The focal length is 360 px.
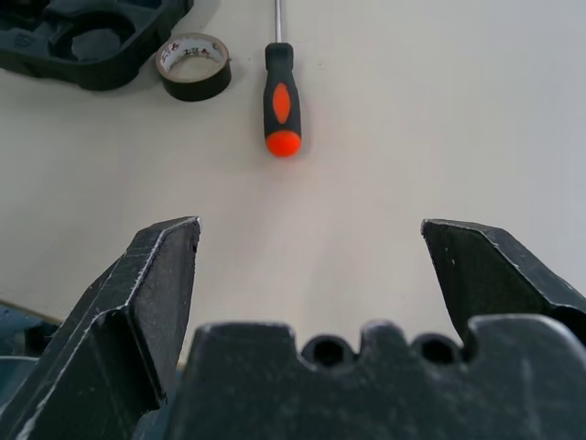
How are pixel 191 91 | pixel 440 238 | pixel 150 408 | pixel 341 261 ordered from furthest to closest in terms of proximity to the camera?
pixel 191 91 > pixel 341 261 > pixel 440 238 > pixel 150 408

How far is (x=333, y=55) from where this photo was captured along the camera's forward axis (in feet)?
0.937

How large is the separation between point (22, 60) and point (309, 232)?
22.5cm

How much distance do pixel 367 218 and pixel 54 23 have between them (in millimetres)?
261

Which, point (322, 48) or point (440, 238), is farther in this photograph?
point (322, 48)

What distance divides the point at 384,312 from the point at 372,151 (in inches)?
4.28

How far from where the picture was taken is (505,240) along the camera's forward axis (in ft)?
0.240

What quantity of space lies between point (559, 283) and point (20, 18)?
354 mm

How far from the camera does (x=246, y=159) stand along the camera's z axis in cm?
24.0

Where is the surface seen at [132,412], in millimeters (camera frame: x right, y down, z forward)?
(-27, 34, 63)

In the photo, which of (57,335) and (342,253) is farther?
(342,253)

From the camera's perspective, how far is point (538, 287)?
0.061 m

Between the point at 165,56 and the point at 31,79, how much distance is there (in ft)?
0.318

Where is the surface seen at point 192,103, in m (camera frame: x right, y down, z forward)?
(-0.068, -0.083, 0.259)

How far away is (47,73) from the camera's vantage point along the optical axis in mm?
255

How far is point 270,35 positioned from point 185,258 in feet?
0.842

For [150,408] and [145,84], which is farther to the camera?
[145,84]

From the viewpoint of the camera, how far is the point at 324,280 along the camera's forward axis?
0.671ft

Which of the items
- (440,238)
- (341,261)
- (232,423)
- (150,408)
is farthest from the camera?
(341,261)

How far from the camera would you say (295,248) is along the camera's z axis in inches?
8.36

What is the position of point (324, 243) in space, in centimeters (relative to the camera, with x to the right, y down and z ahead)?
(2.2, 1.4, 21.5)

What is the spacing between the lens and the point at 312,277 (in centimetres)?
20.5

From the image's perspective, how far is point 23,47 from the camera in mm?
240
